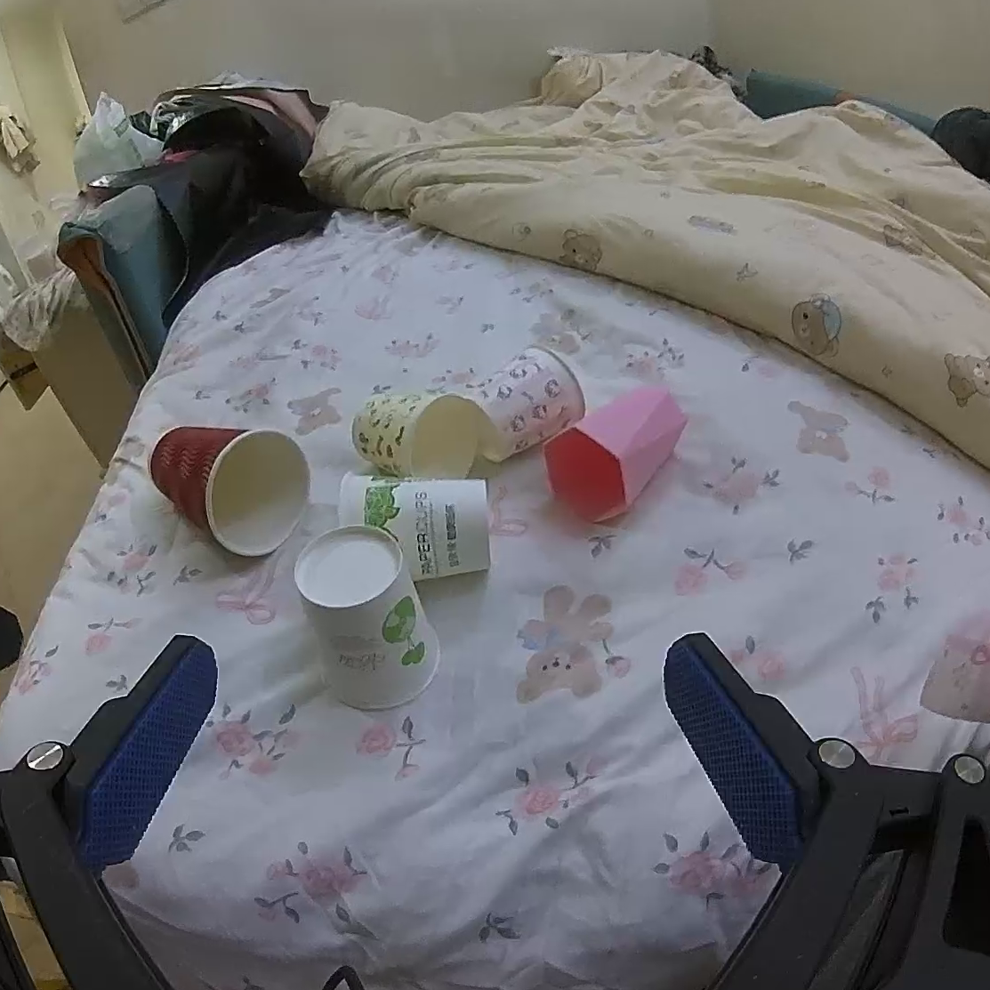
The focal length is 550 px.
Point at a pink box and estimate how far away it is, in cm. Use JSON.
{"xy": [612, 452], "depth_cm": 30.7}
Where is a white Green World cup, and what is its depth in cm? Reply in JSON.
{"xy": [439, 520], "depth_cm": 29.5}
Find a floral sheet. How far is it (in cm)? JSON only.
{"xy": [513, 865], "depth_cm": 19.1}
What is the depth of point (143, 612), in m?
0.333
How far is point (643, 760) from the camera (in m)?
0.217
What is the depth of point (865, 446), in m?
0.318
